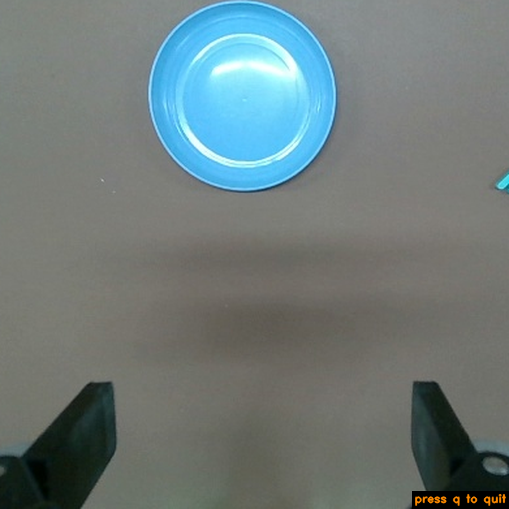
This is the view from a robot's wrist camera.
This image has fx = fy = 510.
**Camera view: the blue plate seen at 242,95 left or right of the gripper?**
left

